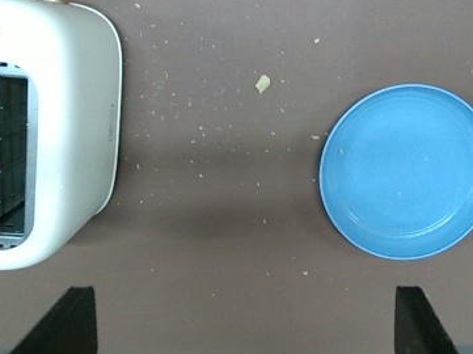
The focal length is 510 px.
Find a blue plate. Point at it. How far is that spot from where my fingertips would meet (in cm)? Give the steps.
Where the fingertips would meet: at (247, 297), depth ≈ 16.4 cm
Blue plate: at (408, 171), depth ≈ 57.5 cm
Forward = object depth - fingertip depth = 57.5 - 16.4 = 41.1 cm
Right of the fingertips ≈ 15.6 cm
Down from the fingertips ≈ 1.2 cm
Straight-line distance = √(forward² + right² + down²) = √(41.1² + 15.6² + 1.2²) = 44.0 cm
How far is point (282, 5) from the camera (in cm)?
55.2
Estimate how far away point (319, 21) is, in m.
0.556
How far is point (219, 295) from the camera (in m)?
0.589
